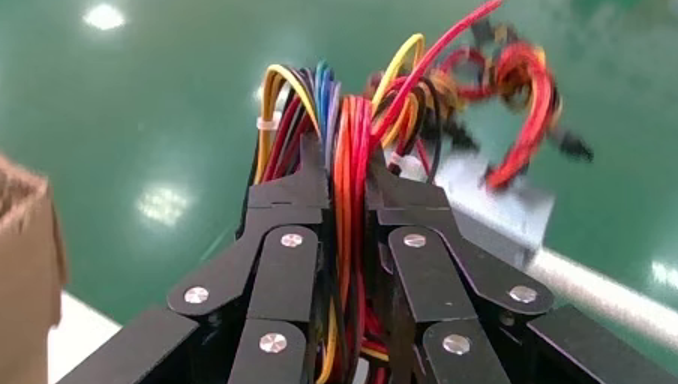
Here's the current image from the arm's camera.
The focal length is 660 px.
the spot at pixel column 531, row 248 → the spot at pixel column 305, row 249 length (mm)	352
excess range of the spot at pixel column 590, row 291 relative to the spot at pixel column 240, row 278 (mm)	456
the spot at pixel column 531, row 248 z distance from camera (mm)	438
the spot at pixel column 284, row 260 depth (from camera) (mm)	108
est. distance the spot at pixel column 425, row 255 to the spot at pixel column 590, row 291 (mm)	493
